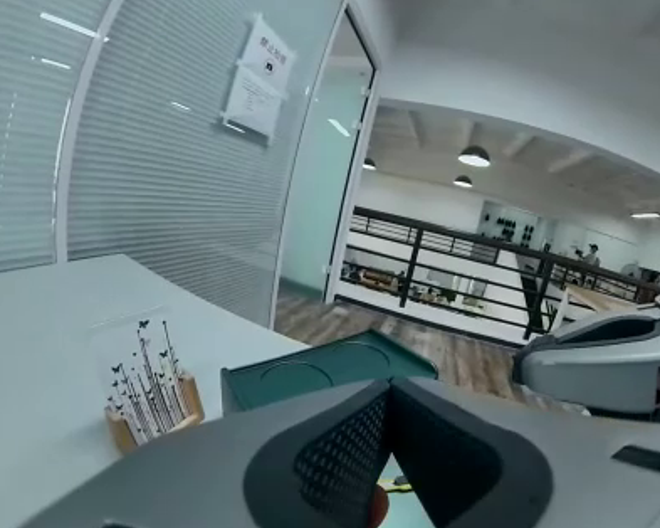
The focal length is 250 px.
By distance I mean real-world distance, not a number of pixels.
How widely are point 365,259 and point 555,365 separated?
2959 millimetres

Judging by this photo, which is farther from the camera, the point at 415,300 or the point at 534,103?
the point at 415,300

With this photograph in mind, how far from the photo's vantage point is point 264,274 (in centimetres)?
155.9

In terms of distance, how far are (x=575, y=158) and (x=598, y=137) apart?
1639 millimetres

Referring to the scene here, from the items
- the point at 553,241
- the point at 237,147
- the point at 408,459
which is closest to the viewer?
the point at 408,459

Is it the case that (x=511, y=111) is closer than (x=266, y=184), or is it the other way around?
(x=266, y=184)

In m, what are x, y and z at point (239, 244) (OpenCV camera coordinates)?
(-0.459, -0.094, 1.297)

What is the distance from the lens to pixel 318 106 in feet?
5.25

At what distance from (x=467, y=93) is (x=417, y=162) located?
1772mm

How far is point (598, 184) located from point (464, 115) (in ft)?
9.79

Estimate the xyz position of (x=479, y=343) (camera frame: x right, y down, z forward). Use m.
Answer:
(1.431, 0.820, 2.153)

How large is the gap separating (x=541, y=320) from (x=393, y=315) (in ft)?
5.82

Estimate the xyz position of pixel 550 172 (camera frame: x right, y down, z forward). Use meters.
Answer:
(3.332, -1.438, 2.818)

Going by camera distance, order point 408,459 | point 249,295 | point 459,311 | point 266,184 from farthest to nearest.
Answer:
point 459,311 > point 249,295 > point 266,184 > point 408,459

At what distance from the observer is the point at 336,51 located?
1499 millimetres

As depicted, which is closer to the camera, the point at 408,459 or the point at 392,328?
the point at 408,459

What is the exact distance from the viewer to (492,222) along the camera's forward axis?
331.8 centimetres

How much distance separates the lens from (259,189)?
51.32 inches

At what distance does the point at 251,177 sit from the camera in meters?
1.22

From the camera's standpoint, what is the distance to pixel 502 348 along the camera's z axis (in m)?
2.07

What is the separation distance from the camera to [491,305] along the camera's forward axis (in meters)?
2.55

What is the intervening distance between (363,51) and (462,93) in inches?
39.90

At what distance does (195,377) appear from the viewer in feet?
1.19
